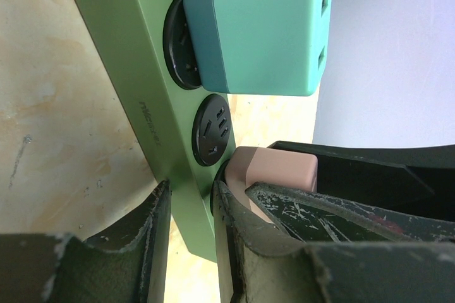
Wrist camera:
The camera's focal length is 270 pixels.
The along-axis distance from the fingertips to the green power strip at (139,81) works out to 0.9cm.
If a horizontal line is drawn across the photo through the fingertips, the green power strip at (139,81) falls above it.
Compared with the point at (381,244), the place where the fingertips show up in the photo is higher.
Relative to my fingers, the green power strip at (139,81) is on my left.
